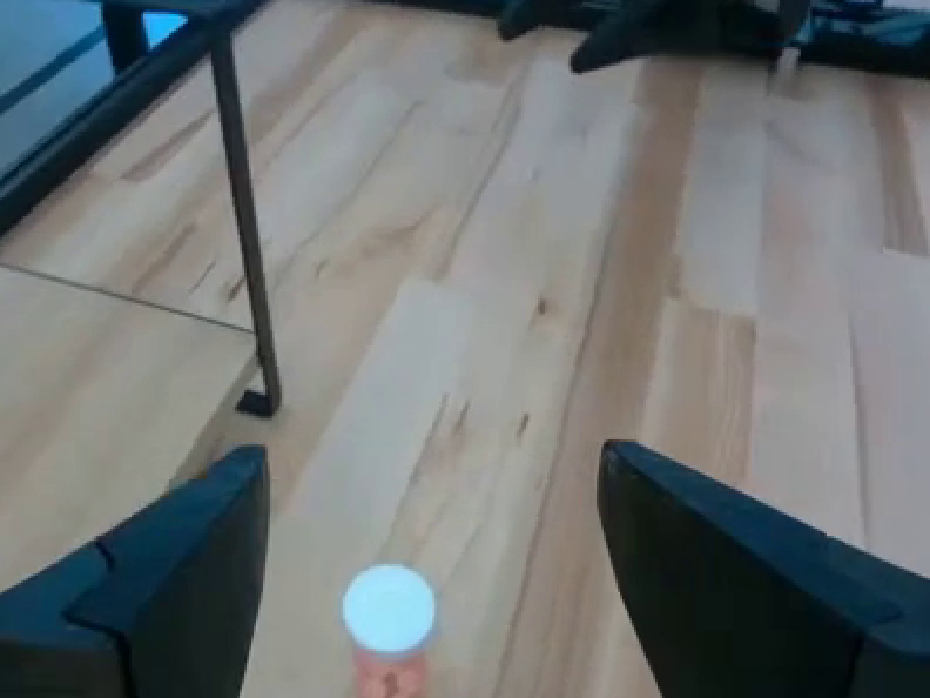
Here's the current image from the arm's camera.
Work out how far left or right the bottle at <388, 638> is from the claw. Left: 0.4 centimetres
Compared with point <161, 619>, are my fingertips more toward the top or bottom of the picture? Top
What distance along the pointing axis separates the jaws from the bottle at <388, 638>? 7.4 centimetres
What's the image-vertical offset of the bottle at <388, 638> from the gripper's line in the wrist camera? Down: 9.3 centimetres
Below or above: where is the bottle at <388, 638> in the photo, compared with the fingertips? Below
